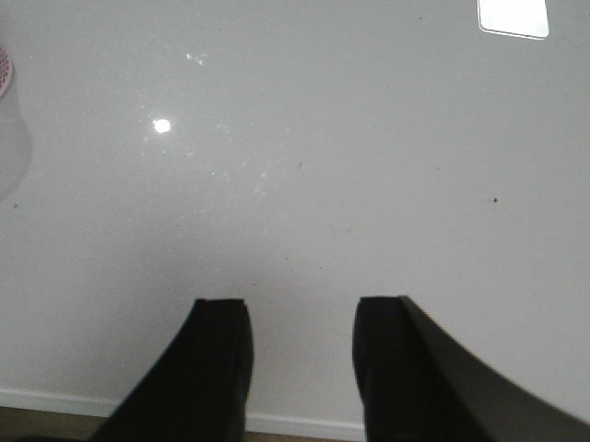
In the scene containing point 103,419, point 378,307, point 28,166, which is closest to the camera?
point 378,307

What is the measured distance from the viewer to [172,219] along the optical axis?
32.0cm

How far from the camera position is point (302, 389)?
28.6 cm

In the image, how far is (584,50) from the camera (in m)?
0.41

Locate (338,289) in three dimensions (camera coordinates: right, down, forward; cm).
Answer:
(3.2, 5.4, 31.1)

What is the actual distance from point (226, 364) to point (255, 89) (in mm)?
308

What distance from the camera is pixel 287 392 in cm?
28.5

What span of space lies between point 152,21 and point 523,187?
32.8cm

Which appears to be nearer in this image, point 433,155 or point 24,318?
point 24,318

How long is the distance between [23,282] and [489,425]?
307mm

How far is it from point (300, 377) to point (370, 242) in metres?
0.10

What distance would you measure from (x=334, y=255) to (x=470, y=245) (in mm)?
101

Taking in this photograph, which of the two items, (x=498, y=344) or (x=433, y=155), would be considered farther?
(x=433, y=155)

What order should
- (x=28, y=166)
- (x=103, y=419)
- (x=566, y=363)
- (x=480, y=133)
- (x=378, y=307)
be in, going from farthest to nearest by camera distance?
(x=480, y=133) > (x=28, y=166) > (x=566, y=363) > (x=103, y=419) > (x=378, y=307)

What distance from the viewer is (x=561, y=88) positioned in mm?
392

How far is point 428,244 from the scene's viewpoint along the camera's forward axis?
329 mm

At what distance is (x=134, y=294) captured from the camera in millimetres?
299

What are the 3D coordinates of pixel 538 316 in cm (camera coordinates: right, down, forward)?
(17.0, 7.3, 31.6)

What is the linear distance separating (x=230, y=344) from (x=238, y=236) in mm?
230

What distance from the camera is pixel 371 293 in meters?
0.31

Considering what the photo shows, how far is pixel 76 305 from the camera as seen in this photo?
11.57 inches

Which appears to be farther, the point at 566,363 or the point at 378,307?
the point at 566,363

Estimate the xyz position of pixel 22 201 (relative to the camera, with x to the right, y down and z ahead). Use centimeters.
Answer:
(-18.6, -0.6, 31.6)
